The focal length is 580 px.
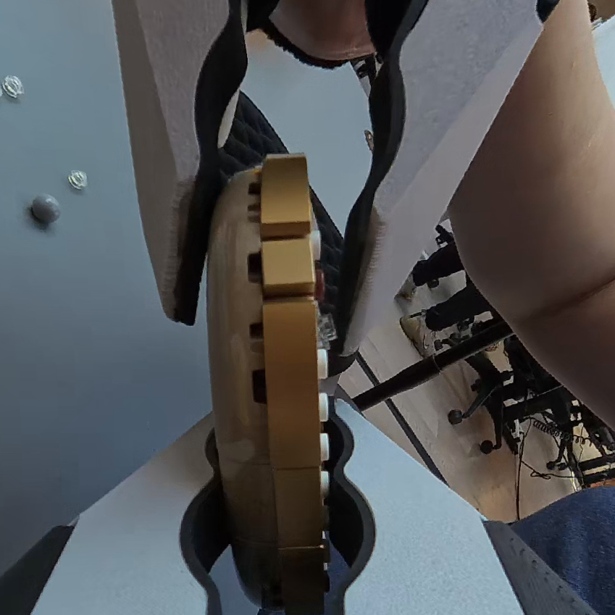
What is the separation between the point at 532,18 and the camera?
4.54 inches

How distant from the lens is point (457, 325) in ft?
9.972

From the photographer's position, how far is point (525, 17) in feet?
0.378

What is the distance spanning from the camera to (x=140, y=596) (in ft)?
0.238

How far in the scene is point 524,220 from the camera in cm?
34.2

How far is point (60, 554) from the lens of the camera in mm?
80

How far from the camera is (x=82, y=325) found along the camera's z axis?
231mm
